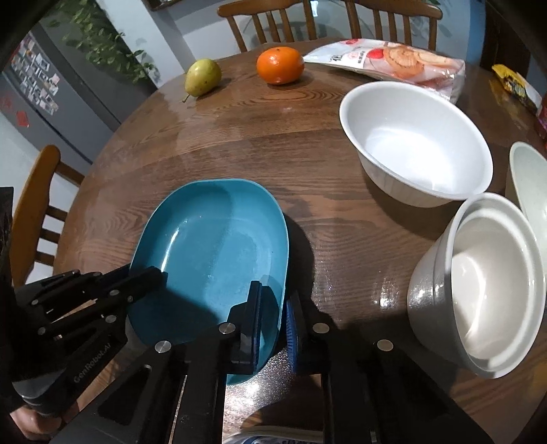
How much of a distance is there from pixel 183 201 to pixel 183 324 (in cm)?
10.0

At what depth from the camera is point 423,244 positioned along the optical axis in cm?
11.8

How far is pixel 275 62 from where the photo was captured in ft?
0.623

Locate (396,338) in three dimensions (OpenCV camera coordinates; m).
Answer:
(0.077, 0.065, 0.101)

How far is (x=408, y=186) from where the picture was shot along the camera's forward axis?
9.0 cm

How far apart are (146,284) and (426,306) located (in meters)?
0.175

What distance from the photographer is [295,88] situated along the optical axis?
0.217m

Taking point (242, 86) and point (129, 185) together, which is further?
point (242, 86)

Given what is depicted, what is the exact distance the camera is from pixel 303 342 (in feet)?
0.241

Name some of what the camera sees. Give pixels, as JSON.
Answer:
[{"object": "chairs", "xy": [270, 20]}]

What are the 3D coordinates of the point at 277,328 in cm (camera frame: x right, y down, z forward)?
(0.3, 5.3, 11.0)

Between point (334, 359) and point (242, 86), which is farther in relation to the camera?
point (242, 86)

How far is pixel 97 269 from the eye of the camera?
189 millimetres

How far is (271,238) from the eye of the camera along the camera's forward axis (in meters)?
0.144

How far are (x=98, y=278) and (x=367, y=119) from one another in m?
0.240

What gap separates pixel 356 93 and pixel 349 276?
132 millimetres

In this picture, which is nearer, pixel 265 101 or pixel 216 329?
pixel 216 329

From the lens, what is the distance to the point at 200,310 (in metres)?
0.139
